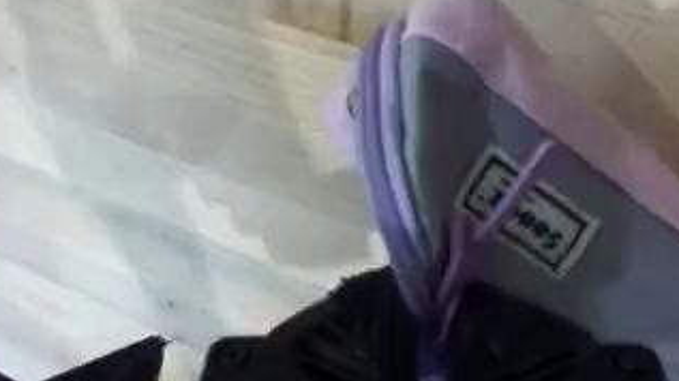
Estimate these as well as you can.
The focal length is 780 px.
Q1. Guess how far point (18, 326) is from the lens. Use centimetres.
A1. 60.4 centimetres.

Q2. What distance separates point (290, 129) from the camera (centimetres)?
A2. 38.1 centimetres.

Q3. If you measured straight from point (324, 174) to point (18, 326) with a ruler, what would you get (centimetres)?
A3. 33.8 centimetres.

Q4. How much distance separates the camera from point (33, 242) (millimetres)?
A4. 543 millimetres.

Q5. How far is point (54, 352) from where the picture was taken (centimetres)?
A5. 59.4 centimetres.

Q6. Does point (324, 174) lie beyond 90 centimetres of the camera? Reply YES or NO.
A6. NO.

